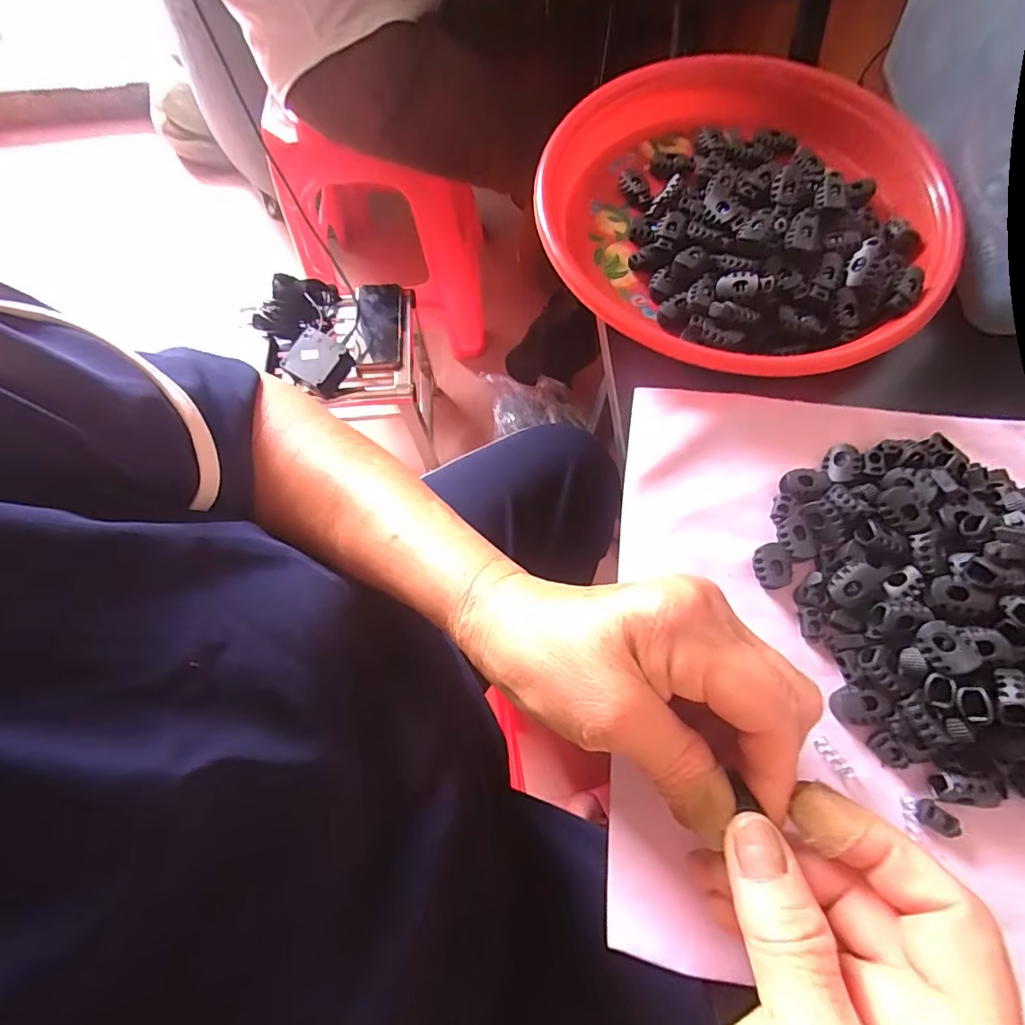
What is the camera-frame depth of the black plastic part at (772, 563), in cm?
24.9
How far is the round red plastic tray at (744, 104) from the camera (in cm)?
30.8
